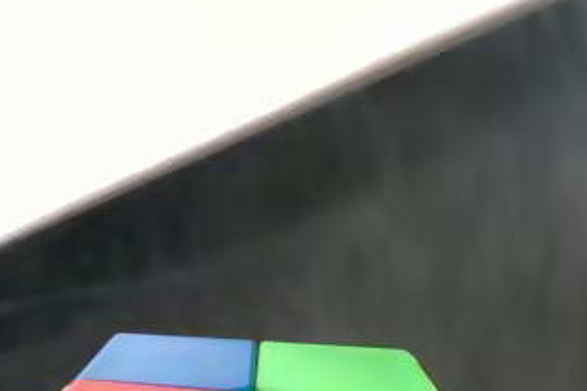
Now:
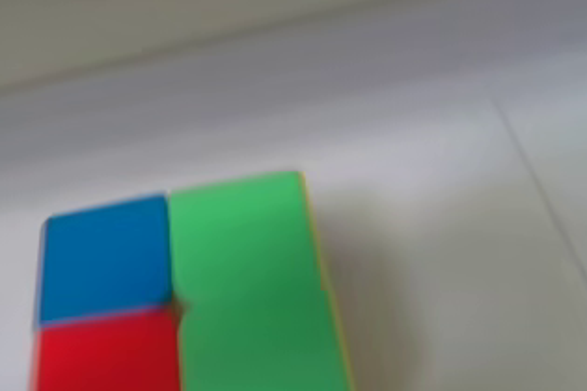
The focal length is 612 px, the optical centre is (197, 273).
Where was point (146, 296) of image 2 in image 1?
moved
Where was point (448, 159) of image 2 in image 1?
out of view
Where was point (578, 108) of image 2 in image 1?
out of view
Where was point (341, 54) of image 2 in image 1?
out of view
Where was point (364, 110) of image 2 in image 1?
out of view
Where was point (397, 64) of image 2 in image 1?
out of view
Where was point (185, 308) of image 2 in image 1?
moved
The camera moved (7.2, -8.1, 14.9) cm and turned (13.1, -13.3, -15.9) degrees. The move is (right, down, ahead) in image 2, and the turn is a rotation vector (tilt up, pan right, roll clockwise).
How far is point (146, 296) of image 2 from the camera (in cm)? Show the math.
In image 1: it moved, so can't triangulate
Depth ≈ 11.5 cm
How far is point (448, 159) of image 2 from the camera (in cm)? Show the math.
In image 1: out of view, so can't triangulate
Depth ≈ 18.1 cm
